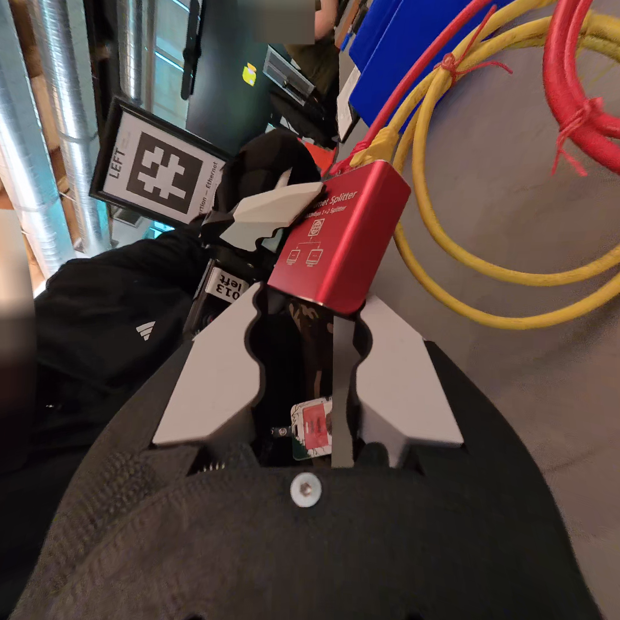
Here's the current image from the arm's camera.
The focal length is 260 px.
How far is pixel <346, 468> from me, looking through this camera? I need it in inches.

It's about 2.1 in away.

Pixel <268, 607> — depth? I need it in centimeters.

Somewhere near 3.7 cm.

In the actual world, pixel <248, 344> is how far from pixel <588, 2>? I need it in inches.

roughly 6.4 in

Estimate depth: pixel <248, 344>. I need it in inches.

Depth: 3.5 in.

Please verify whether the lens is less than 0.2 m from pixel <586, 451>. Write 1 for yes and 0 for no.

1

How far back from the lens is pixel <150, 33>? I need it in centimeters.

Estimated at 384.3 cm.

